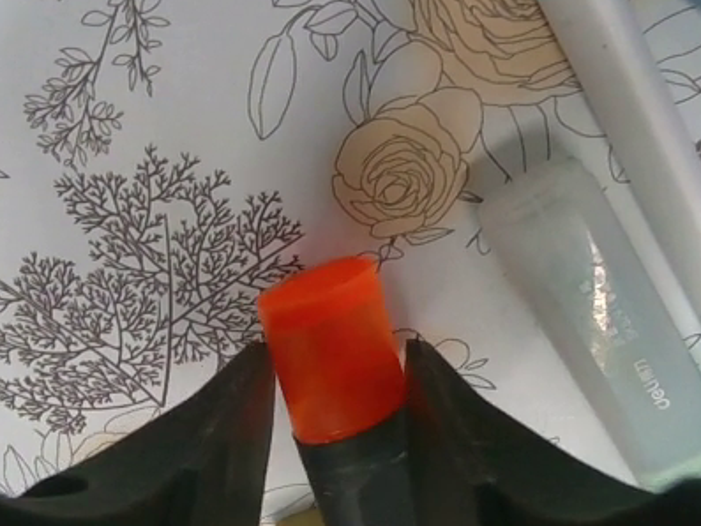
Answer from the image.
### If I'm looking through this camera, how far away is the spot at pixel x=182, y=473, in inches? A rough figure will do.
About 3in from the camera.

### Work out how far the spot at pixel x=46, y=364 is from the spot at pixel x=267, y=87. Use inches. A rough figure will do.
3in or so.

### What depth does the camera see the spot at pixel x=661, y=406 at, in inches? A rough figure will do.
The spot at pixel x=661, y=406 sits about 6in away.

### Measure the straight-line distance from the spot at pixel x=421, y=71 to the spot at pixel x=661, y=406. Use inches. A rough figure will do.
~3in

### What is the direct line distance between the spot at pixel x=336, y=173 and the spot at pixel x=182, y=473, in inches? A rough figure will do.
approx 3in

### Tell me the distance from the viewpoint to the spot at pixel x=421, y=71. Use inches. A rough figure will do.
It's roughly 5in from the lens.

